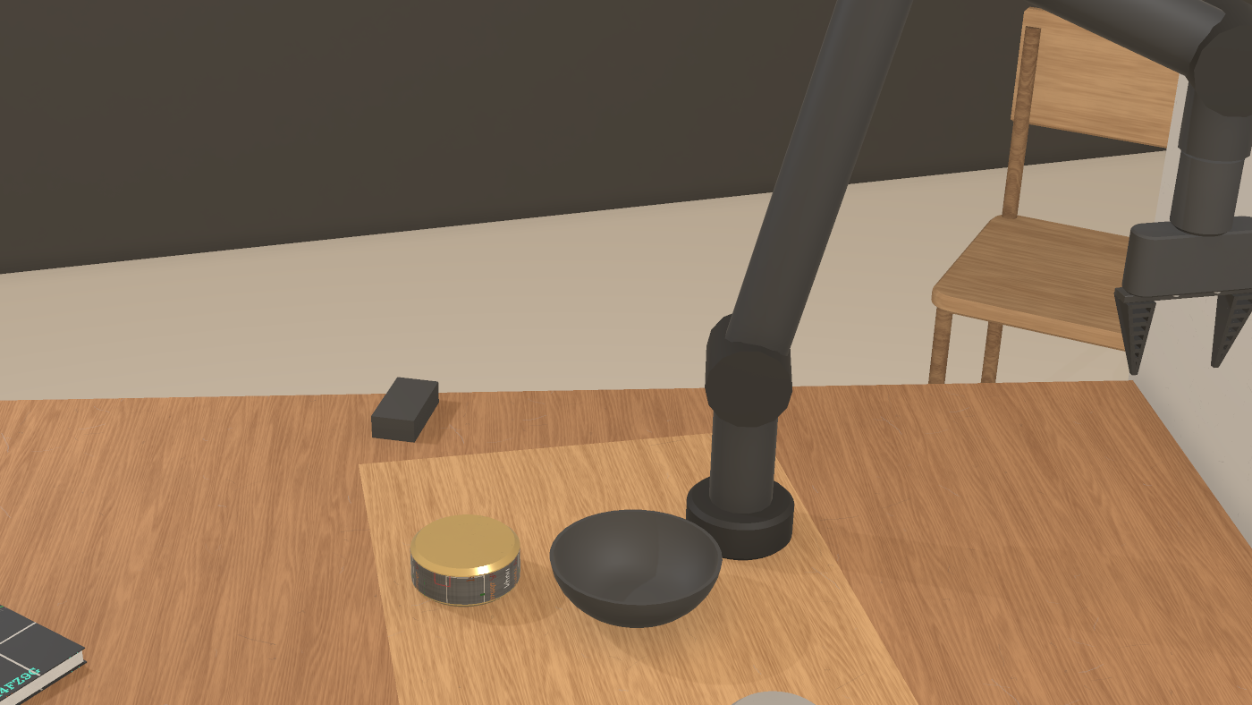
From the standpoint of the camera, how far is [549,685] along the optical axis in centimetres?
129.6

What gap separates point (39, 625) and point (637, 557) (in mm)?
452

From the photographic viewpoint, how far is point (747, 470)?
1.43 meters

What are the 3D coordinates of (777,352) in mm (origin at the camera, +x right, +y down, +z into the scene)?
(116, 0, 1379)

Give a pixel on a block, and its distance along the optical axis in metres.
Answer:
[405, 410], 1.612 metres

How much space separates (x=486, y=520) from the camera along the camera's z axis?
4.680ft

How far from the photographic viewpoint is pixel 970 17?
4618mm

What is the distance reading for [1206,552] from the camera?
1473 mm

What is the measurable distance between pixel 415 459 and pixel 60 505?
0.978 ft

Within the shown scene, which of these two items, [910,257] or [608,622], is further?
[910,257]

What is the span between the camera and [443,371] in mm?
3727

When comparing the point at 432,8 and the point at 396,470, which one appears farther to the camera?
the point at 432,8

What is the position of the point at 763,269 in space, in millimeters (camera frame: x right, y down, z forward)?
(103, -62, 1354)

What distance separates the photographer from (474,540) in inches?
55.10

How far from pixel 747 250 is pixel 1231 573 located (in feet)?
9.56

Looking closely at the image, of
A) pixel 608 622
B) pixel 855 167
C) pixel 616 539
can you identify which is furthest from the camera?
pixel 855 167

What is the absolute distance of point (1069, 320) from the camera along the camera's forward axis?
294.4 centimetres

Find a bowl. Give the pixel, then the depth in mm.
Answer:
(635, 566), 1421 mm

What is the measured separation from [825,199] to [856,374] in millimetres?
2465
